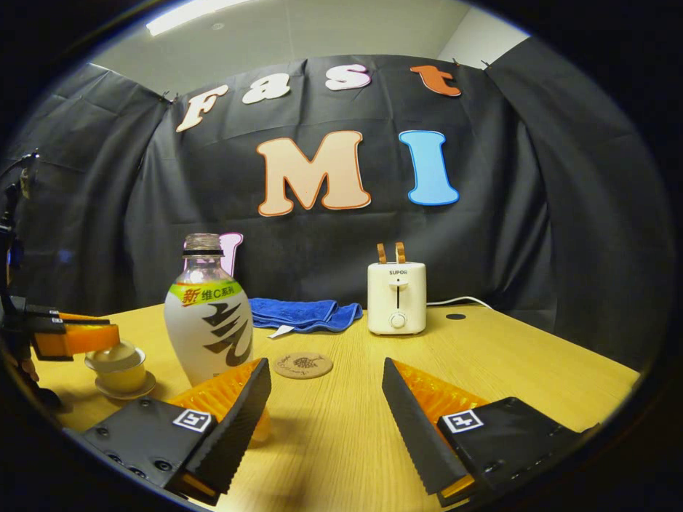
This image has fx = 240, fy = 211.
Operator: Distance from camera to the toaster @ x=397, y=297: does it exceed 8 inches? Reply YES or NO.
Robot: YES
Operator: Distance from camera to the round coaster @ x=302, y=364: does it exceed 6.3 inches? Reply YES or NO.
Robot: YES
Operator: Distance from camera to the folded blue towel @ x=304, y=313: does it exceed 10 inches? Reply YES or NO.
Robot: YES
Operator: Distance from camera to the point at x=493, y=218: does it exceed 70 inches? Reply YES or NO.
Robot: NO
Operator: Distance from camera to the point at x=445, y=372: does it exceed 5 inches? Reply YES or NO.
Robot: YES
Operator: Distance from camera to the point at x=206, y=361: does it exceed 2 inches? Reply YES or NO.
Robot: YES
